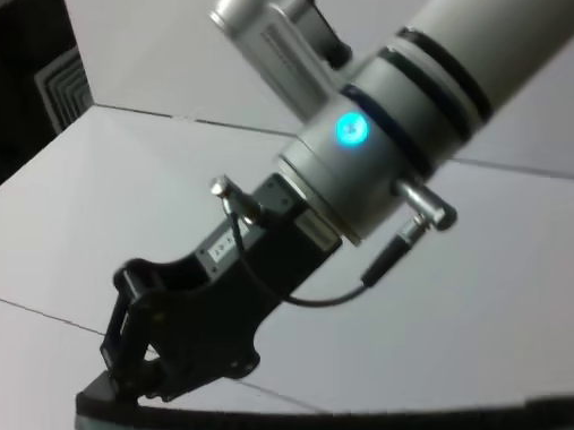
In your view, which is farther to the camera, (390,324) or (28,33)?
(28,33)

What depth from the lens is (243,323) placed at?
1.168 ft

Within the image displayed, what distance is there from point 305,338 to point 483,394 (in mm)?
164

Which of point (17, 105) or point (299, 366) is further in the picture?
point (17, 105)

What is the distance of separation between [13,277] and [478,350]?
1.659 feet

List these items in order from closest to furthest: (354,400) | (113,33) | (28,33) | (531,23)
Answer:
1. (531,23)
2. (354,400)
3. (113,33)
4. (28,33)

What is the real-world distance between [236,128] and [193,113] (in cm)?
7.1

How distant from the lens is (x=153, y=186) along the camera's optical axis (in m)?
0.867

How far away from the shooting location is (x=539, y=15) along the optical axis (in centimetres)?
30.3

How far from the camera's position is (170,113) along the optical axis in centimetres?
98.0

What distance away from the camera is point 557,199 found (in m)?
0.724

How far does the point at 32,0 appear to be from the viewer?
225.8 centimetres

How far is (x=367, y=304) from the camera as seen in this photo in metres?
0.664

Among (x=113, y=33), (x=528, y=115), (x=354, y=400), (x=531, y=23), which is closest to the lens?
(x=531, y=23)

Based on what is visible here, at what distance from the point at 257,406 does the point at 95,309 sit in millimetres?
222

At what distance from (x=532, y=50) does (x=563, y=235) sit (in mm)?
419

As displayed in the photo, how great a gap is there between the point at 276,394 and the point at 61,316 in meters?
0.258

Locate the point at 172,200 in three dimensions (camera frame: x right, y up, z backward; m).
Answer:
(-0.140, 0.017, -0.837)

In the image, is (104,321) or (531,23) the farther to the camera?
(104,321)

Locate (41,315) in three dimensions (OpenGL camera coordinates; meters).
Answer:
(-0.261, -0.107, -0.721)

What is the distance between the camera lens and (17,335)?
2.301 ft

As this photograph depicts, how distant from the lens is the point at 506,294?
645 millimetres

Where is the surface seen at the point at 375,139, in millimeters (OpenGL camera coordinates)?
(40, 34, -319)
